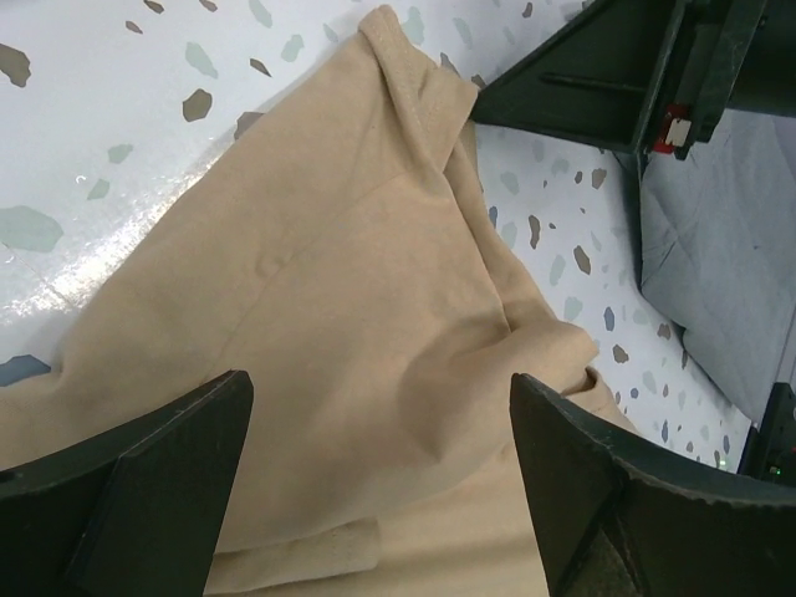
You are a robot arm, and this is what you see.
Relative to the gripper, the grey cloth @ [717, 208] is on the right.
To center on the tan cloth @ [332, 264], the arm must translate left.
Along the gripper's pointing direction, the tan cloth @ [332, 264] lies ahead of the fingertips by 2.3 in.
